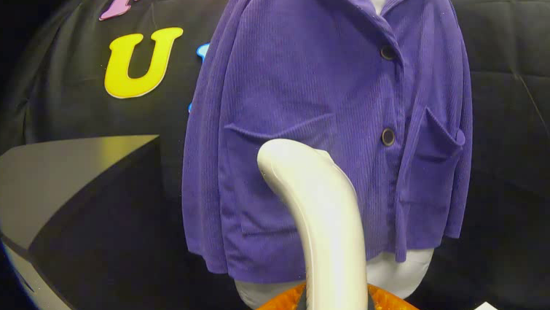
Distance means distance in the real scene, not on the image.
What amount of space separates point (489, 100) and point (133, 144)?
903mm

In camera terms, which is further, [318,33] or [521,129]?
[521,129]

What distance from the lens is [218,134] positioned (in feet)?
0.801

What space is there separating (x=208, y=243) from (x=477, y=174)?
77.8cm

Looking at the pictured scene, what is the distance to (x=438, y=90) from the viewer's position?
0.856 ft

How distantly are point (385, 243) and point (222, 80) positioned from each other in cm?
30.2

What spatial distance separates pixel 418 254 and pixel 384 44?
34.6cm

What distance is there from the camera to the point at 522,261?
329 mm

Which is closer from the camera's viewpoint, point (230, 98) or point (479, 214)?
point (230, 98)

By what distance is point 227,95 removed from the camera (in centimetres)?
24.1

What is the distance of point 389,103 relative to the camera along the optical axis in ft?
0.832

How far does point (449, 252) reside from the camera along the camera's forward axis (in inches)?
24.29

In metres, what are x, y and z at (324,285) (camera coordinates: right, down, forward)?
(0.020, 0.070, 0.095)

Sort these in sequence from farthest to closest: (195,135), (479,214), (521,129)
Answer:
1. (479,214)
2. (521,129)
3. (195,135)

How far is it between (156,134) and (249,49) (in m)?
0.646

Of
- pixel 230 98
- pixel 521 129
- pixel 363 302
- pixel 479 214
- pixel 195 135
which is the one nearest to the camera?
pixel 363 302

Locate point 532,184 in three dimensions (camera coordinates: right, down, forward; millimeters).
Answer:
(677, 64, 351)

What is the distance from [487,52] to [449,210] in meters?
0.697

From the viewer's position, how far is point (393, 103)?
0.256 metres

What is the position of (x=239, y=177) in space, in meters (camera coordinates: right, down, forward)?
(-0.038, 0.026, 0.249)

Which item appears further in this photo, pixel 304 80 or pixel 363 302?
pixel 304 80

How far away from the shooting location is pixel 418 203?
10.50 inches

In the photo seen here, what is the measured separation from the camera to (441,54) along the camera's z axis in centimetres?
25.2
